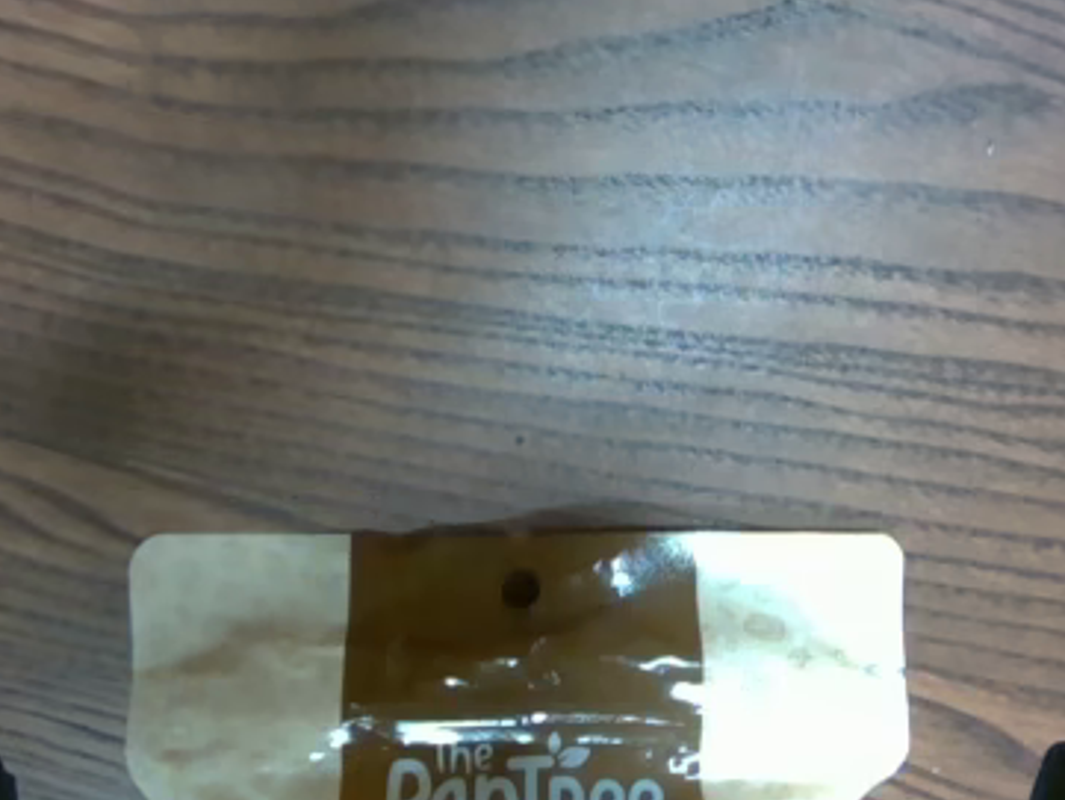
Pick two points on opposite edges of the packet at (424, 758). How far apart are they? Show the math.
Actual size ≈ 16.6 cm
Edges: (128, 758), (901, 758)
Apparent size = 901 − 128 = 773 px
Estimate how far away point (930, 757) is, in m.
0.21
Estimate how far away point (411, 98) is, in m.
0.18
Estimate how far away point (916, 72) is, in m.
0.18
